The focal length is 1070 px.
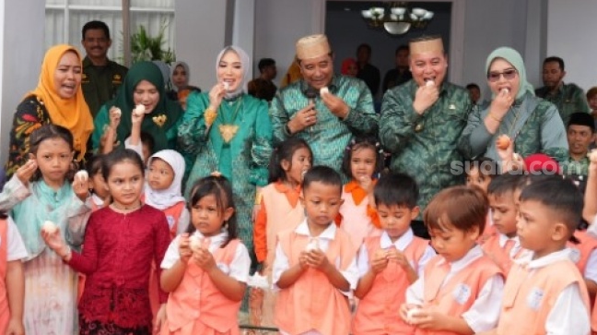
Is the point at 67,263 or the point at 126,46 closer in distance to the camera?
the point at 67,263

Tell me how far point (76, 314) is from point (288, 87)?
188 cm

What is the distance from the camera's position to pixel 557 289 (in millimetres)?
3997

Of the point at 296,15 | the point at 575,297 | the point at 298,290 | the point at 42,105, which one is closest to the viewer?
the point at 575,297

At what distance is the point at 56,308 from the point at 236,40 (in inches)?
311

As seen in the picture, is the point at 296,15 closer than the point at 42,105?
No

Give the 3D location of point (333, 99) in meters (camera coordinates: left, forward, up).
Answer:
(-0.20, 6.02, 0.39)

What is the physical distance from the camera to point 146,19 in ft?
49.9

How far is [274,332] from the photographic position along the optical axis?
18.8 ft

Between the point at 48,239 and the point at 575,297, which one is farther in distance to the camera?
the point at 48,239

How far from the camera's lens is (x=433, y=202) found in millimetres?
4567

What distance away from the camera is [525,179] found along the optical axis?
4.78 m

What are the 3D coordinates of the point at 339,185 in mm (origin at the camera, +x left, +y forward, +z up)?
(-200, 5199, -90)

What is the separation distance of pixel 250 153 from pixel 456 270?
6.77 ft

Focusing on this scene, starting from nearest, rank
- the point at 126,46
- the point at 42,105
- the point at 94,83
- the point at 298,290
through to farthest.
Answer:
1. the point at 298,290
2. the point at 42,105
3. the point at 94,83
4. the point at 126,46

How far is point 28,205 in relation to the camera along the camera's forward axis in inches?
215

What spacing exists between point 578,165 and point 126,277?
3032mm

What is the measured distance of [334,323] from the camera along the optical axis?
514 centimetres

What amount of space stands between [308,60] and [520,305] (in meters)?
2.51

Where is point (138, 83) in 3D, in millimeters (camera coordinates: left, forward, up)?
(964, 6421, 505)

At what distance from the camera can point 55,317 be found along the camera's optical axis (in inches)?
216

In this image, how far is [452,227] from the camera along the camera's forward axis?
4.52 metres

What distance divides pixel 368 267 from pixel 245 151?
4.76 ft
